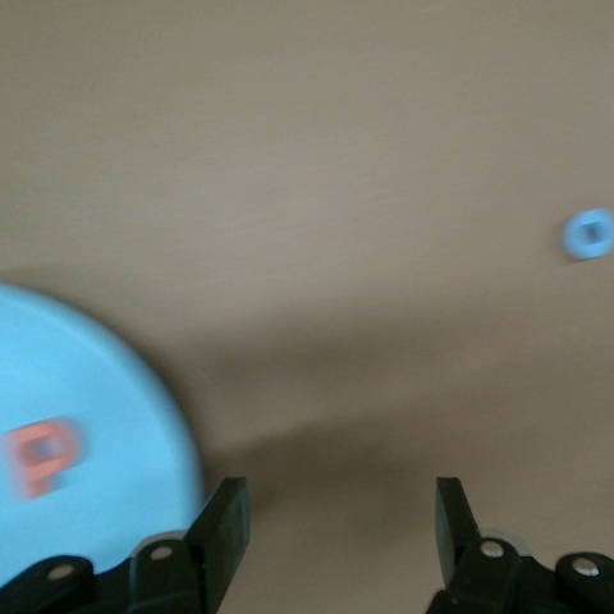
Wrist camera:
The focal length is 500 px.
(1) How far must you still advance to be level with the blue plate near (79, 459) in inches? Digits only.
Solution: 2.2
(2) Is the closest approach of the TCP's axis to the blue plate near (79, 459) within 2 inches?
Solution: No
